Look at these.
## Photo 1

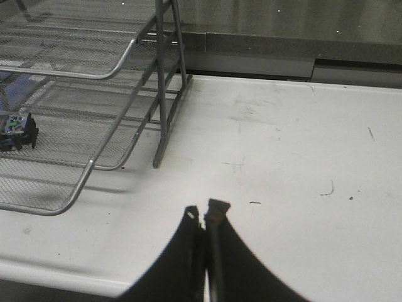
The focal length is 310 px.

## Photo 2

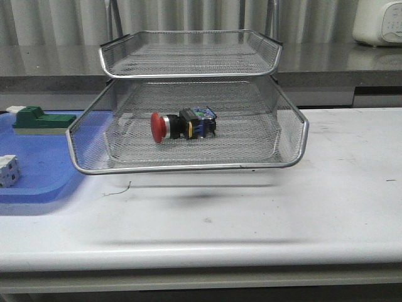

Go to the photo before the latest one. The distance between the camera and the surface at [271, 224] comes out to 38.7 centimeters.
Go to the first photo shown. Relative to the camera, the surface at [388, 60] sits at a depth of 59.0 centimeters.
